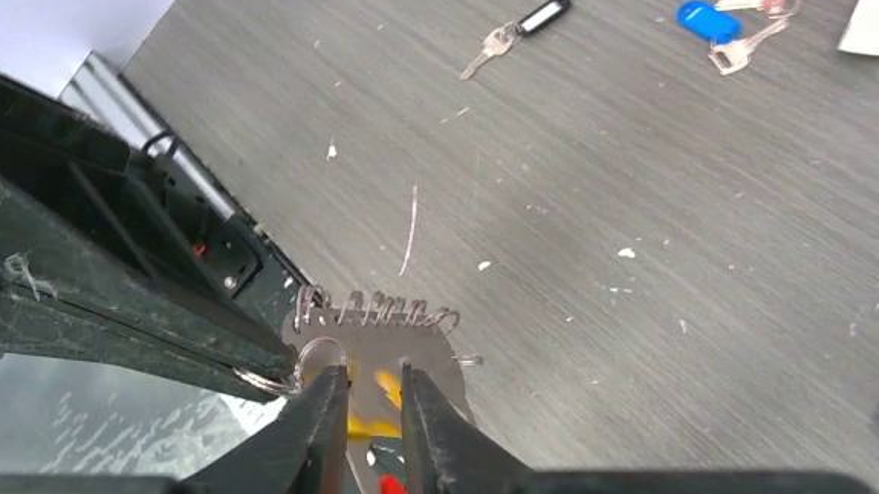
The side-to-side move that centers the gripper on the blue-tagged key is 24.5 cm right.
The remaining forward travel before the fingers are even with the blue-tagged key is 35.1 cm.
